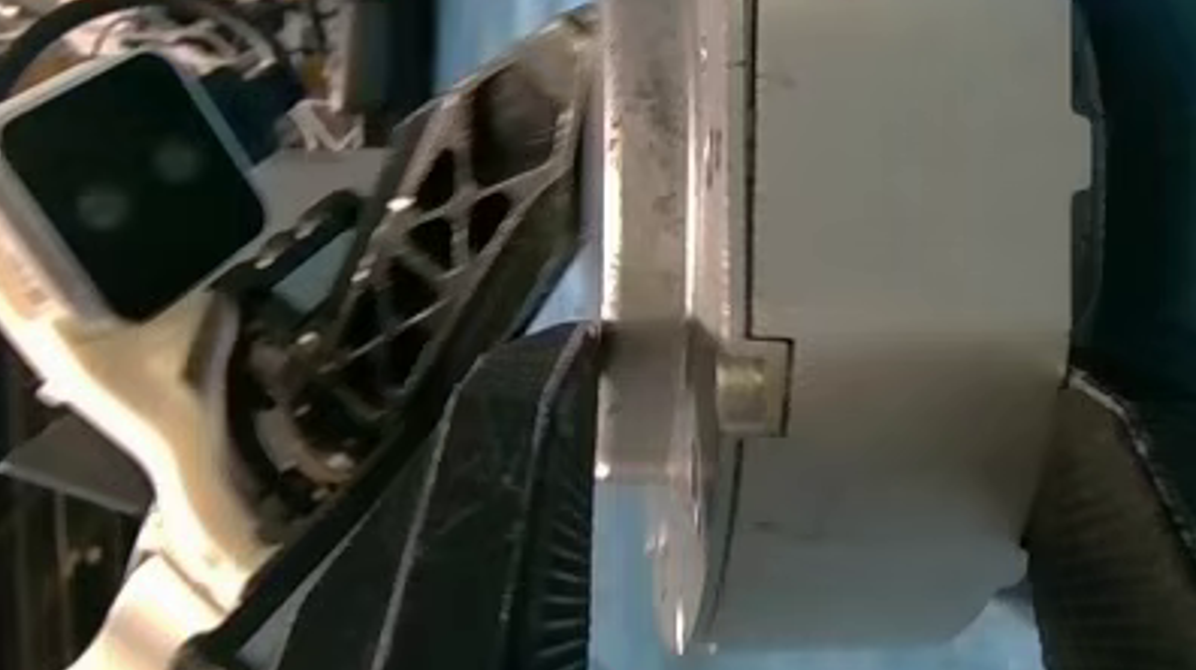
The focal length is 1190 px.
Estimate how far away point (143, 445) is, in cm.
19.1
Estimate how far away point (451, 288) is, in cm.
16.2
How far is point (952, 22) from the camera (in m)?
0.082
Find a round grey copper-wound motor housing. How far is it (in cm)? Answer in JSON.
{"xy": [847, 161], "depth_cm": 8.1}
